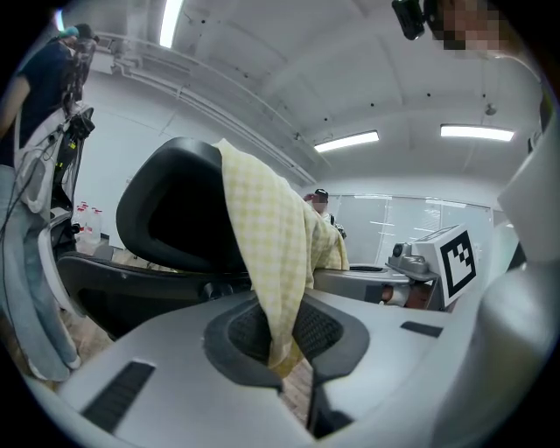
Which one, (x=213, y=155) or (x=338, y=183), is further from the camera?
(x=338, y=183)

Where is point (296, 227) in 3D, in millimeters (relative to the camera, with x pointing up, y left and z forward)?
(-4, -10, 86)

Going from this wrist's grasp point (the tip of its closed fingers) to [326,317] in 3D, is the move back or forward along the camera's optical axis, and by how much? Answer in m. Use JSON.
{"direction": "back", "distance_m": 0.050}

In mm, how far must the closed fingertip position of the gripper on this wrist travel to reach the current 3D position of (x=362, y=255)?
2837

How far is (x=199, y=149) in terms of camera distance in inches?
2.66

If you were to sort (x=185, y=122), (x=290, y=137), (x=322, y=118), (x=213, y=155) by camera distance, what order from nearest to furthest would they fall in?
(x=213, y=155), (x=185, y=122), (x=322, y=118), (x=290, y=137)

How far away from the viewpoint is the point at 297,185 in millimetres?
3837

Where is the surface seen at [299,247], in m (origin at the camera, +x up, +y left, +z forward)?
(-0.016, -0.012, 0.084)

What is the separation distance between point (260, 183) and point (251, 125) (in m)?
3.220

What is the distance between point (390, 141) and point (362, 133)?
1254 mm

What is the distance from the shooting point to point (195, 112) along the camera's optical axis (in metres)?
1.883

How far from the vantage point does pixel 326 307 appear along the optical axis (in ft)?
0.215

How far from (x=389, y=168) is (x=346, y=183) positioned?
1.043 meters

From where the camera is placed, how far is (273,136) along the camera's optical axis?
2.835 meters

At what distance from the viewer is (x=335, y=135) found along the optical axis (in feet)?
8.805

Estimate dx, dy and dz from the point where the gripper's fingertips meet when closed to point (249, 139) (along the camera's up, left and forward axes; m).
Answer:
(1.774, 0.647, 2.329)

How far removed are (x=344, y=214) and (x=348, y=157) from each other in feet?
5.064

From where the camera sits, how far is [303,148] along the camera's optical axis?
10.212ft

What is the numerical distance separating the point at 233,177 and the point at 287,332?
11.3 cm

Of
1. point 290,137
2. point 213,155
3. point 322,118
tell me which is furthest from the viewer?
point 290,137

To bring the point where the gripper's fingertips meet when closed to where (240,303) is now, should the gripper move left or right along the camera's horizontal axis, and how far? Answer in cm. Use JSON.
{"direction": "left", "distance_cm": 3.2}

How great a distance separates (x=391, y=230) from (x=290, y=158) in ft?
8.671

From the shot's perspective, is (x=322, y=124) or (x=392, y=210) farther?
(x=322, y=124)

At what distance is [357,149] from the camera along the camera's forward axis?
2771mm

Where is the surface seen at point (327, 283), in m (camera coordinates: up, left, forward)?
(-0.061, -0.046, 0.119)

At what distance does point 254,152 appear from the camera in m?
2.881
